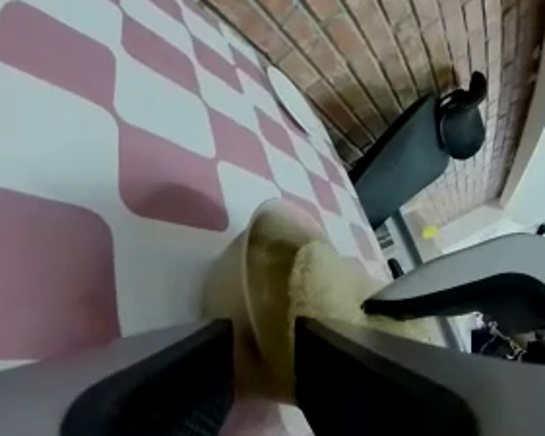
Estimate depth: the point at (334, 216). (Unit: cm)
Its depth is about 42.7 cm.

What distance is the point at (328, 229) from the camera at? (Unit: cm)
About 38.0 cm.

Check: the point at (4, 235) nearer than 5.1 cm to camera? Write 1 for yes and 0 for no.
0

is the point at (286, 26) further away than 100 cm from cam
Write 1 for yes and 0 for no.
0

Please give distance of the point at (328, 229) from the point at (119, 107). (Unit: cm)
Roughly 28.5 cm in a straight line.

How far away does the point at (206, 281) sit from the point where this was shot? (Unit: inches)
Roughly 6.6 in.

